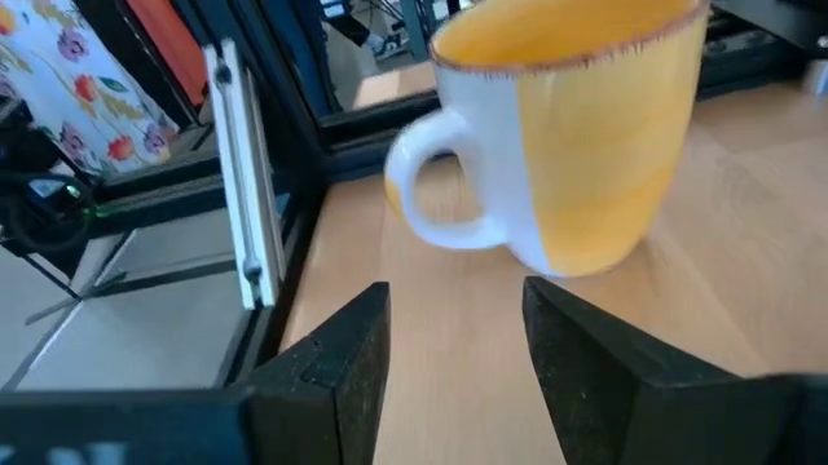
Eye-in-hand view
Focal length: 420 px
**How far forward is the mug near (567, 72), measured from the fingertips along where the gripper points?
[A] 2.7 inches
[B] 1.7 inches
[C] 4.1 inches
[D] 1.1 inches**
D

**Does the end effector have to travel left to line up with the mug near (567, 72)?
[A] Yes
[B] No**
B

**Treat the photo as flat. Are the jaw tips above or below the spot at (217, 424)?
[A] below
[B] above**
B

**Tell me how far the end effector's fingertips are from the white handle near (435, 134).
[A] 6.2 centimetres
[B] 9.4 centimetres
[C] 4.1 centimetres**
A

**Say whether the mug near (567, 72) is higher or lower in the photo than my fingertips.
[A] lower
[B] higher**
B

